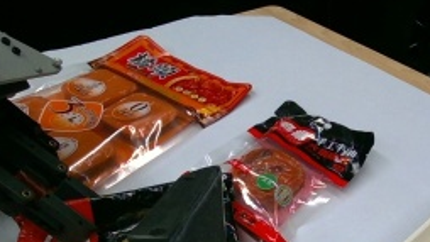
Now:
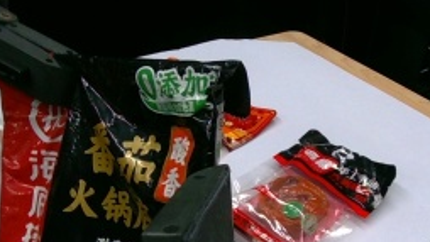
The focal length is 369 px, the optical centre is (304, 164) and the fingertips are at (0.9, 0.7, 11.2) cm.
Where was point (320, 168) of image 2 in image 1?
[297, 139]
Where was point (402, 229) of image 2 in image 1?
[381, 196]
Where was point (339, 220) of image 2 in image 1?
[315, 190]
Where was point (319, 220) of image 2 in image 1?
[294, 192]
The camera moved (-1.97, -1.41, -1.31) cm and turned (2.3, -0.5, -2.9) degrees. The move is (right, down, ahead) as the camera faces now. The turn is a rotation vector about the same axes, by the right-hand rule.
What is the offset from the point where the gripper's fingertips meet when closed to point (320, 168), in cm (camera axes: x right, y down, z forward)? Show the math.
Match in image 1: (297, 139)
Lens distortion: small
Without the rotation = (297, 139) rotated by (-2.3, 0.5, 2.9) degrees = (301, 154)
Disparity in x = 301 − 320 = -19 px
Pixels from centre = 301 − 304 = -3 px
Depth = (focal length × move right − pixels from centre × move ahead) ÷ disparity = (369 × (-1.97) − (-3) × (-1.31)) ÷ (-19) = (-726.93 − 3.93) ÷ (-19) = -730.86 ÷ (-19) = 38.5 cm
Right of the camera = (x − centre x) × depth ÷ focal length = (320 − 304) × 38.5 ÷ 369 = 1.7 cm
Down from the camera = (y − centre y) × depth ÷ focal length = (168 − 164) × 38.5 ÷ 369 = 0.4 cm
Offset = (right, down, depth) − fingertips = (1.7, 0.4, 38.5) − (0.9, 0.7, 11.2) = (0.8, -0.3, 27.3) cm
Would closing now pinch that exact spot? no
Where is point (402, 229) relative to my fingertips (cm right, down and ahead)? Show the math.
Match in image 1: (381, 196)
Lens distortion: small
Without the rotation = (381, 196) rotated by (-2.3, 0.5, 2.9) degrees = (383, 215)
Disparity in x = 383 − 402 = -19 px
Pixels from centre = 383 − 304 = 79 px
Depth = (focal length × move right − pixels from centre × move ahead) ÷ disparity = (369 × (-1.97) − 79 × (-1.31)) ÷ (-19) = (-726.93 − (-103.49)) ÷ (-19) = -623.44 ÷ (-19) = 32.8 cm
Right of the camera = (x − centre x) × depth ÷ focal length = (402 − 304) × 32.8 ÷ 369 = 8.7 cm
Down from the camera = (y − centre y) × depth ÷ focal length = (229 − 164) × 32.8 ÷ 369 = 5.8 cm
Offset = (right, down, depth) − fingertips = (8.7, 5.8, 32.8) − (0.9, 0.7, 11.2) = (7.8, 5.1, 21.6) cm
Would closing now pinch that exact spot? no
